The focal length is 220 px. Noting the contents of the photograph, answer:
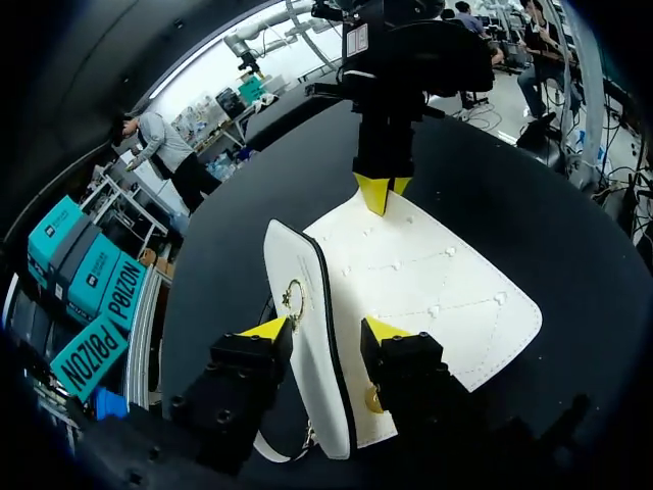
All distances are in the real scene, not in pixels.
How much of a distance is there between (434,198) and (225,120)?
457.8 cm

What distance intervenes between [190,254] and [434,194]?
0.55m

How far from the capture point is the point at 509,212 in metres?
0.16

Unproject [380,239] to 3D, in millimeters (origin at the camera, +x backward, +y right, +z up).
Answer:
(-194, 50, 4)

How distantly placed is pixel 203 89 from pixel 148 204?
2.51 metres

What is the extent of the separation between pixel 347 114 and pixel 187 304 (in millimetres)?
588

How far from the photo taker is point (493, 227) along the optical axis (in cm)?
16.3

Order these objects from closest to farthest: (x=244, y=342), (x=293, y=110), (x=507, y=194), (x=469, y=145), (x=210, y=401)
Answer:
(x=210, y=401), (x=244, y=342), (x=507, y=194), (x=469, y=145), (x=293, y=110)

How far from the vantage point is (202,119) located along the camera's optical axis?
340.8 cm

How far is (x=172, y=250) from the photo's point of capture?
10.196ft

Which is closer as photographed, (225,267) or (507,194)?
(507,194)

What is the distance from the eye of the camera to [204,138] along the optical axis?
11.975ft

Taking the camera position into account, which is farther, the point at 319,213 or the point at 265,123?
the point at 265,123

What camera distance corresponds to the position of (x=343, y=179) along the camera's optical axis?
12.77 inches

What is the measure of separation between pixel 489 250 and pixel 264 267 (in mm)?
271

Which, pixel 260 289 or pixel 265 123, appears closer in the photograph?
pixel 260 289

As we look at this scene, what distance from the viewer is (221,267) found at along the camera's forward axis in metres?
0.35

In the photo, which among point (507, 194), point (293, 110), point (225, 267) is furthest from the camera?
point (293, 110)

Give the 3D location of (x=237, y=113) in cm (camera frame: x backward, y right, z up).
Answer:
(-344.4, -175.1, 255.7)

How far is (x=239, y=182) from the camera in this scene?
58.8 centimetres

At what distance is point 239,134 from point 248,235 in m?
4.27

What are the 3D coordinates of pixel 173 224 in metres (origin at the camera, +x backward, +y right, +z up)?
(-2.900, -2.493, 0.320)

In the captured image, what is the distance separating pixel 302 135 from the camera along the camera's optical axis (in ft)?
1.84
